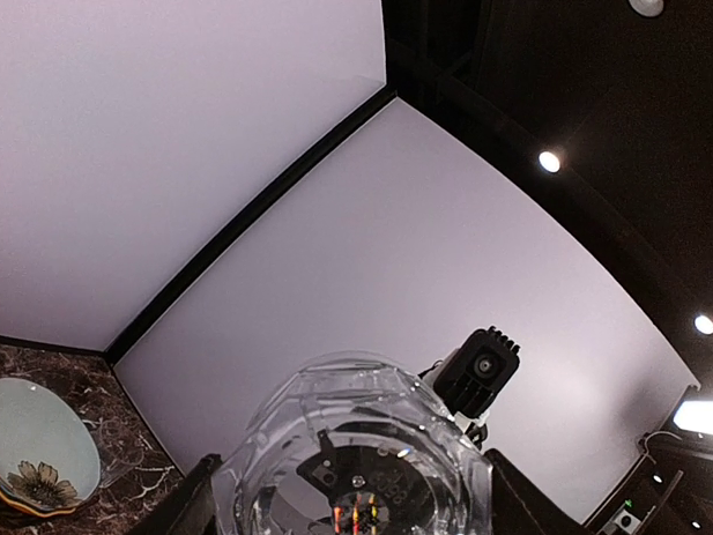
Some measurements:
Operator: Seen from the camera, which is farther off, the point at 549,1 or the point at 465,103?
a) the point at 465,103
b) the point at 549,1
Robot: a)
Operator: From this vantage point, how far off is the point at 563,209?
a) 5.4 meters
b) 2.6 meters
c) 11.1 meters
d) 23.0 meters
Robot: b)
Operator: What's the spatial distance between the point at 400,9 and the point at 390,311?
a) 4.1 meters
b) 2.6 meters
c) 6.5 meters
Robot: b)
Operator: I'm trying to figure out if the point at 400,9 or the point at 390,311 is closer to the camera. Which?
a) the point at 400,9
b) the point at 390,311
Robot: b)
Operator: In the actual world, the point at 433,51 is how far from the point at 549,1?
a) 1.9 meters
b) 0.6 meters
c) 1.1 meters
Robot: c)
